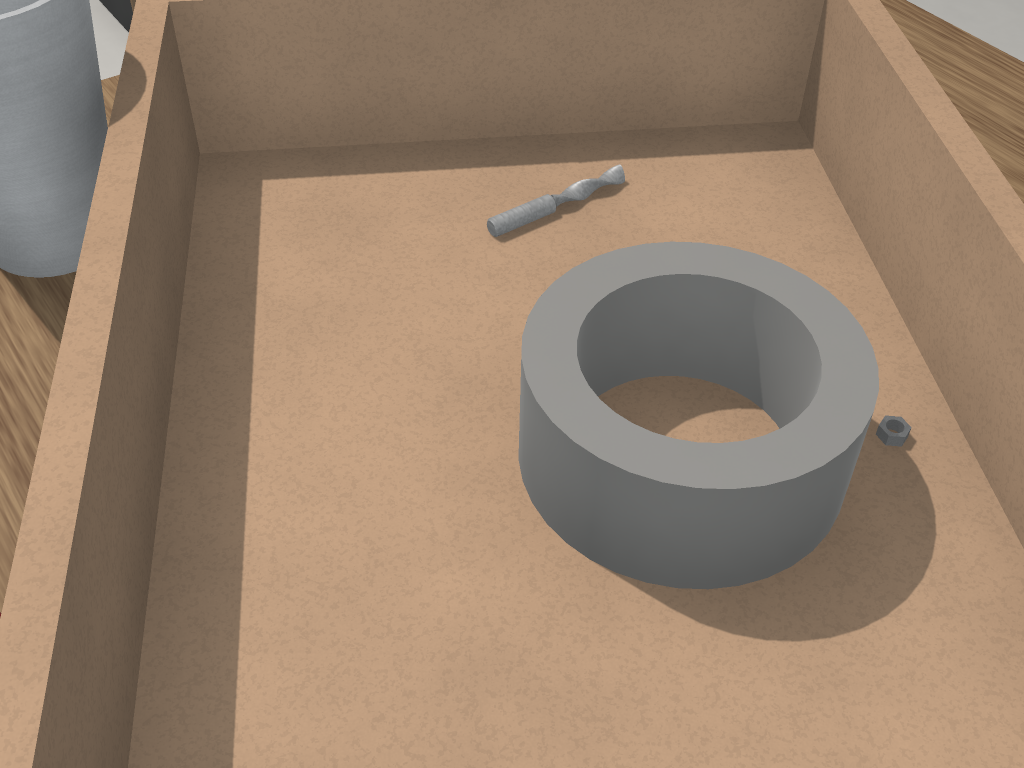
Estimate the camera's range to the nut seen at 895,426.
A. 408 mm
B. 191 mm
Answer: A
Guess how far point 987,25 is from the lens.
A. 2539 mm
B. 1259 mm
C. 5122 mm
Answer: A
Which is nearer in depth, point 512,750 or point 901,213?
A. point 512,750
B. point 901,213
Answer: A
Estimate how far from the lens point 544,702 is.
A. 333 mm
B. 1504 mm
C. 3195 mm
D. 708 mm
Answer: A
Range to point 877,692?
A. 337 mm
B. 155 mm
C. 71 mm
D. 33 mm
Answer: A
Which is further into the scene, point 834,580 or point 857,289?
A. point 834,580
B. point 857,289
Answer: B
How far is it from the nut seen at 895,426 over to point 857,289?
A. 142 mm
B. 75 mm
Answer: B
